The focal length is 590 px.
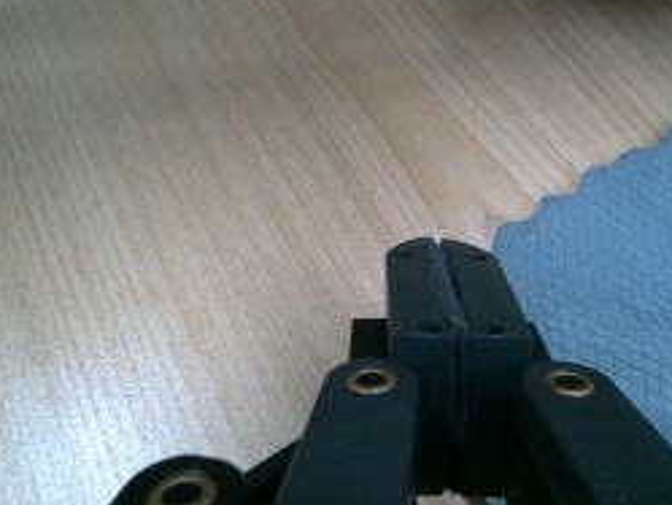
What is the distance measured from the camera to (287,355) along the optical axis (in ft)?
0.398

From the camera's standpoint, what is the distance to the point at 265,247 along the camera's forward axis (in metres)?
0.134

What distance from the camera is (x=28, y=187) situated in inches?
5.66

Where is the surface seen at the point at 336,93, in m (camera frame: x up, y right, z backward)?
(0.042, 0.000, -0.159)

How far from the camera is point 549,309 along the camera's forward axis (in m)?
0.125

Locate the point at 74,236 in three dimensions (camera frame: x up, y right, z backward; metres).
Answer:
(0.003, -0.058, -0.137)

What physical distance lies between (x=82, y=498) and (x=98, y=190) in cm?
6.9

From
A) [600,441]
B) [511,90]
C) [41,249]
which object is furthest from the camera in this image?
[511,90]

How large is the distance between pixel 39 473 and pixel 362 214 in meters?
0.083

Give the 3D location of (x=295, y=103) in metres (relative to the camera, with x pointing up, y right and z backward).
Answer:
(0.039, -0.010, -0.157)

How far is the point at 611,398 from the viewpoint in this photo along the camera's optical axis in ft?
0.214

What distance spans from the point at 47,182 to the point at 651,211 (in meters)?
0.146

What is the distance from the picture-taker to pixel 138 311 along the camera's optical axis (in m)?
0.127

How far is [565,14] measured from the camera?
0.176 m

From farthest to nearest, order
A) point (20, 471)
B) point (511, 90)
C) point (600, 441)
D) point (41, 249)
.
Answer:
point (511, 90), point (41, 249), point (20, 471), point (600, 441)

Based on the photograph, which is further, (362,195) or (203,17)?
(203,17)

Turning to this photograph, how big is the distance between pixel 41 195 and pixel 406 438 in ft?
0.380

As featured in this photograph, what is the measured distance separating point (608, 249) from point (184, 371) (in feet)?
0.322

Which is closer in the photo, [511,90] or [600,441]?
[600,441]

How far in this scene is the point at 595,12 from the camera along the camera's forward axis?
0.177 meters

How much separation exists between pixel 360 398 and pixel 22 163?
0.387 ft

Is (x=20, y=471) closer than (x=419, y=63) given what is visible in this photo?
Yes

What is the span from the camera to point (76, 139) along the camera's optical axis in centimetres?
15.1
